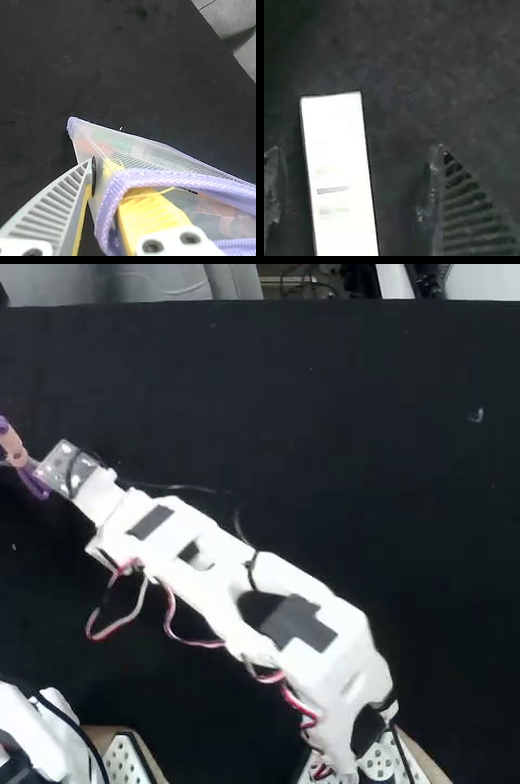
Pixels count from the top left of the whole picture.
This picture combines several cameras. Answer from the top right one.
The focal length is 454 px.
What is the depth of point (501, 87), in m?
0.147
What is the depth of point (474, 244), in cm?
9.4
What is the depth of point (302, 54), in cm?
14.4
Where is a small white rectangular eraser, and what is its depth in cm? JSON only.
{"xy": [338, 210], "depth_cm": 12.5}
